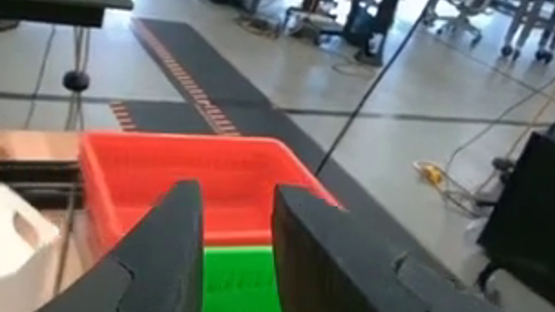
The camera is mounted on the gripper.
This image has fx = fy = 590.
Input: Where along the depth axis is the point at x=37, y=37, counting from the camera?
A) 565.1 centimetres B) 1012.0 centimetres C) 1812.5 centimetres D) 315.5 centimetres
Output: D
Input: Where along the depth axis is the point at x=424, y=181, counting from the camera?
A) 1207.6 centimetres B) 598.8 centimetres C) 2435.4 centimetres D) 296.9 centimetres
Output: D
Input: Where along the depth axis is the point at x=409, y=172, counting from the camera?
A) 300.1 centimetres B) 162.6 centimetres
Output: A
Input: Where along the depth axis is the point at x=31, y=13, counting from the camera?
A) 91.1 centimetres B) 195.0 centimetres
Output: A
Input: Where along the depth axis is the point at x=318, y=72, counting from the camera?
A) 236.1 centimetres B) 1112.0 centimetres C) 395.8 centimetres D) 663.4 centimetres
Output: C
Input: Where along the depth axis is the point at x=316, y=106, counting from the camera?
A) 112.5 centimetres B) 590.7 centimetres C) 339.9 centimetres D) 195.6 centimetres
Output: C
